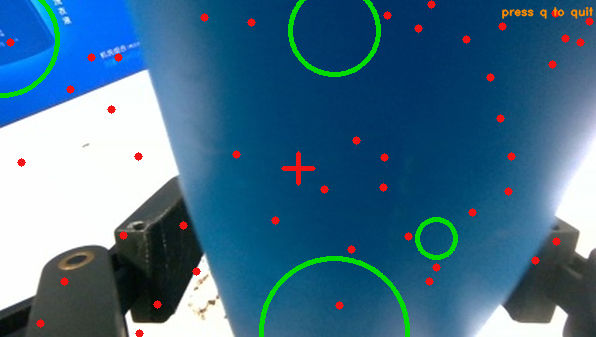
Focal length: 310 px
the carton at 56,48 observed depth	26 cm
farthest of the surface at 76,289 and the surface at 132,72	the surface at 132,72
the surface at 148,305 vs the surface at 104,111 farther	the surface at 104,111
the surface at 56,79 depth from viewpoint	27 cm
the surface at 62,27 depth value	26 cm
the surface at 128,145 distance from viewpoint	23 cm
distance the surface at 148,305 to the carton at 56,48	29 cm
